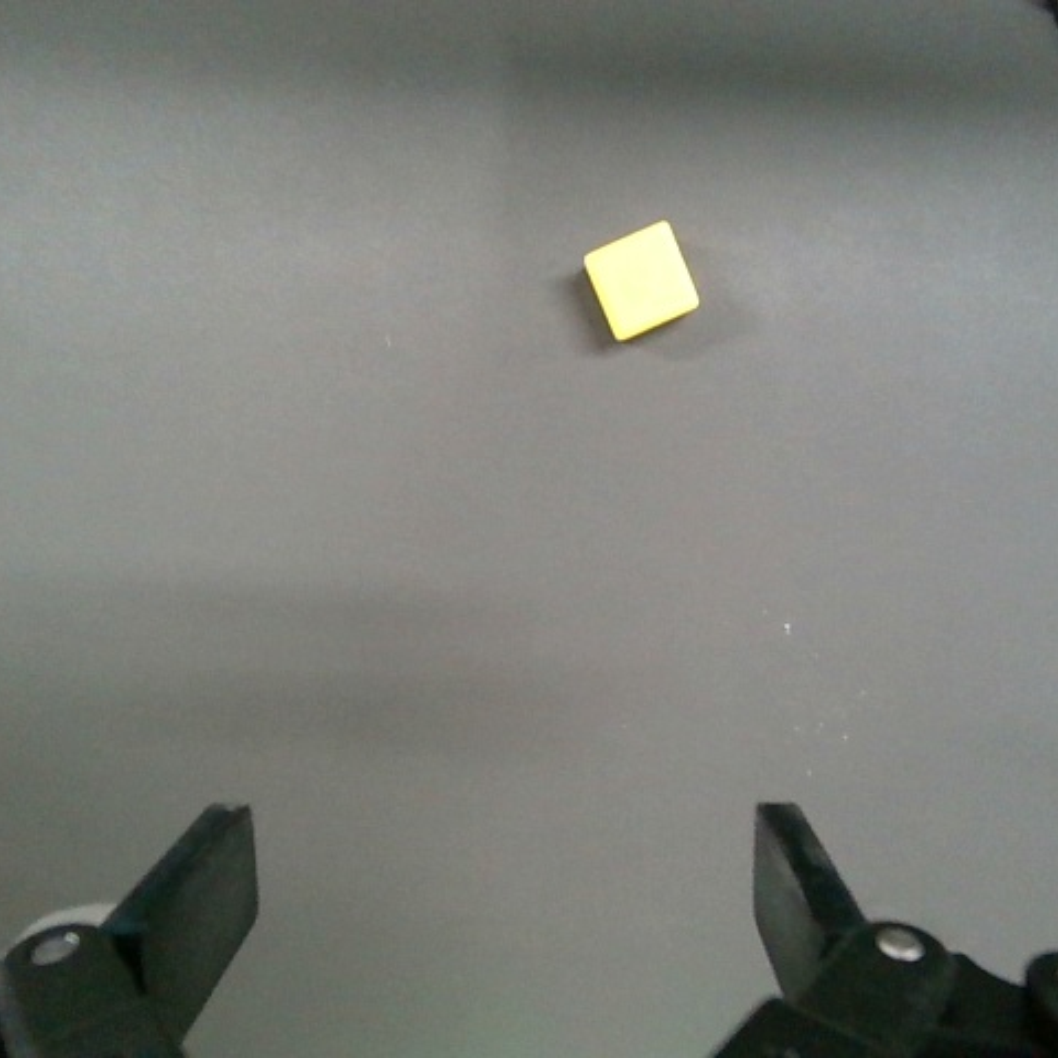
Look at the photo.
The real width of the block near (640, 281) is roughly 5.3 centimetres.
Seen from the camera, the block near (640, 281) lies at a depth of 46.3 centimetres.
